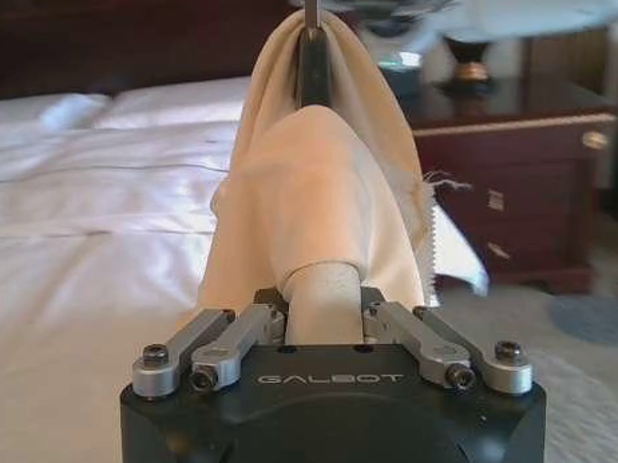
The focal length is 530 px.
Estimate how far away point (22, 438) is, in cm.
56.0
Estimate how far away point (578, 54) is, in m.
1.852
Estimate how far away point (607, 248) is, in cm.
180.7
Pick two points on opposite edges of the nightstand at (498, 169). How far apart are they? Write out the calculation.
Physical size ≈ 60.8 cm
Opposite edges: (485, 263), (512, 79)
Size in pixels = sqrt((512 - 485)^2 + (263 - 79)^2) = 186 px
